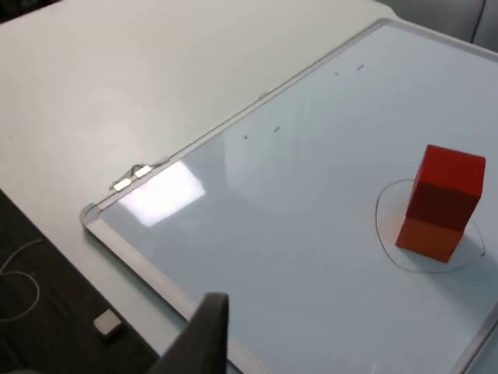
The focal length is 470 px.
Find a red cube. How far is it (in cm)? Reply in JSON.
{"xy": [447, 188], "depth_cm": 38.8}
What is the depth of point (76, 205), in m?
0.535
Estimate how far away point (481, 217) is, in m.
0.495
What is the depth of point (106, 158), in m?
0.588
